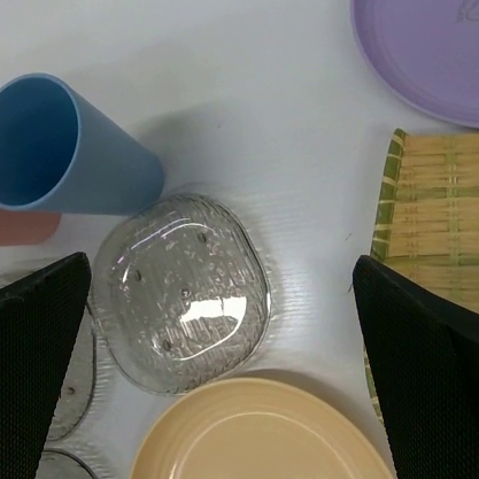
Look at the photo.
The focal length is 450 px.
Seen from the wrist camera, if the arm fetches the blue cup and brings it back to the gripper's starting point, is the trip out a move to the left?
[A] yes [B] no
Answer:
[A] yes
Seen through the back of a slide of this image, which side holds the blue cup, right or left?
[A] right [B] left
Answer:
[A] right
